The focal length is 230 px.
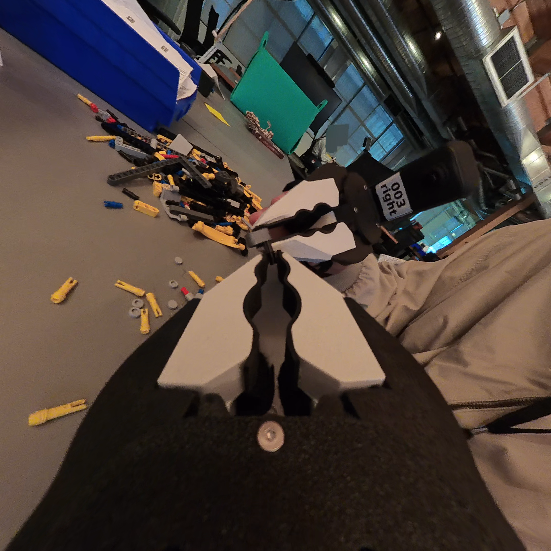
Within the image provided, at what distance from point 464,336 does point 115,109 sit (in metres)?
0.61

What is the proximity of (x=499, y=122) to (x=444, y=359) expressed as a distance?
454.3cm

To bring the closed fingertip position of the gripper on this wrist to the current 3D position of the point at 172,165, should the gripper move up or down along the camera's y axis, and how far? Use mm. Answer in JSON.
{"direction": "up", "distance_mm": 129}

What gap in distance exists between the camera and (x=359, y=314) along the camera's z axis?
0.288 ft

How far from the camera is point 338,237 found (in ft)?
0.63

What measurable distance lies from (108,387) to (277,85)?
1406 mm

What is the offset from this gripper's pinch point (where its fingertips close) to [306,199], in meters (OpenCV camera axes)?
(0.023, -0.043, 0.021)

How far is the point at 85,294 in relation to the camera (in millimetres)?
160

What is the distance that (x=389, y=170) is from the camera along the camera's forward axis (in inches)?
45.36

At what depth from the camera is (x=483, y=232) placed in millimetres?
4058

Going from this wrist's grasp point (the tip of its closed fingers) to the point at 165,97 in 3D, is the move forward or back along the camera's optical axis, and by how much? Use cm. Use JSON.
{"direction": "forward", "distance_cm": 18.3}

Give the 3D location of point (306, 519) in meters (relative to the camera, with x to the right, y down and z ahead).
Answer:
(0.005, 0.041, 0.039)

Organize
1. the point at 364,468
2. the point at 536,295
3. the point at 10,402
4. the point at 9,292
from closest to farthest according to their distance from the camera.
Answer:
the point at 364,468 → the point at 10,402 → the point at 9,292 → the point at 536,295

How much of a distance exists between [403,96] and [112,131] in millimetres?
6144

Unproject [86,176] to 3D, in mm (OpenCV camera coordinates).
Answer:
(-186, -97, 227)

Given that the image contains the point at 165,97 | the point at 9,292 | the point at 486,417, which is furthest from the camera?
the point at 165,97

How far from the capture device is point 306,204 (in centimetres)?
17.2

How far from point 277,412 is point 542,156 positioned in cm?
516.5

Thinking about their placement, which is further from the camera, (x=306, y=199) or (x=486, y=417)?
(x=486, y=417)

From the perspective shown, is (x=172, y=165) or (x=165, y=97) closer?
(x=172, y=165)

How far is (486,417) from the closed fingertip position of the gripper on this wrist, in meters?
0.31

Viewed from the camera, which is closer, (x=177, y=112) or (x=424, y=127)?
(x=177, y=112)

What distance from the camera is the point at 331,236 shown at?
0.608 ft

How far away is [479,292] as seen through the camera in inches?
13.39

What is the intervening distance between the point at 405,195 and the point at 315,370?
208 mm

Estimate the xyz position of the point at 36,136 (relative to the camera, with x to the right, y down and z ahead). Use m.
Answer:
(-0.224, -0.130, 0.216)

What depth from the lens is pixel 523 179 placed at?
3608 mm
